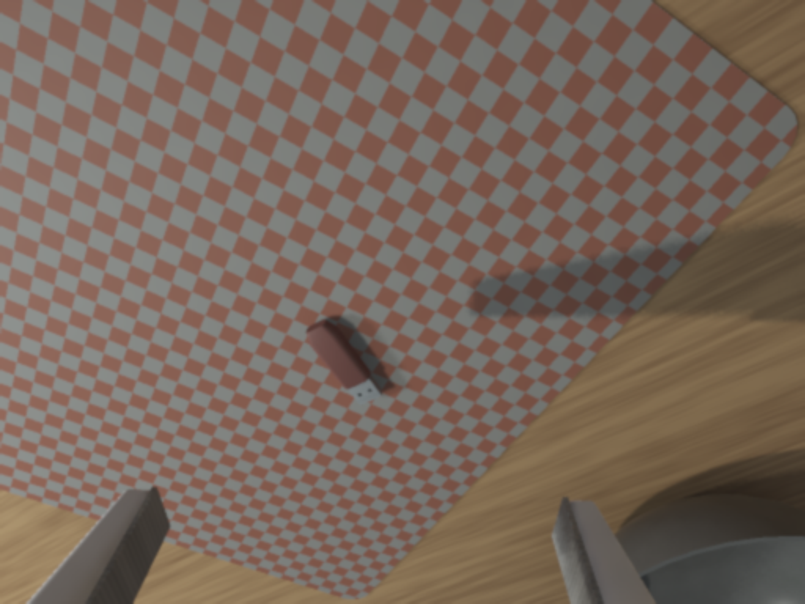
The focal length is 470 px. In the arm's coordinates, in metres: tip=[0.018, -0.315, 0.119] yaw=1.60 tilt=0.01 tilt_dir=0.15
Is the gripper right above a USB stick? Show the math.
USB stick: at (343, 360)
Going straight down, the gripper lands at: (380, 319)
Error right in the image ≈ -0.016 m
Error up in the image ≈ -0.017 m
Image right, in the arm's axes = (cos(yaw), sin(yaw)) = (cos(1.60), sin(1.60)) = (-0.029, 1.000)
Image up, in the arm's axes = (-sin(yaw), cos(yaw)) = (-1.000, -0.029)
Move = error right × image right + error up × image up = -0.016 × (-0.029, 1.000) + (-0.017) × (-1.000, -0.029) = (0.017, -0.016) m
Goal = tip + move = (0.018, -0.315) + (0.017, -0.016) = (0.035, -0.331) m
Distance to move = √(0.017² + (-0.016)²) = 0.023 m
Lined up (within 0.02 m)? 0.023 ≥ 0.02, so no
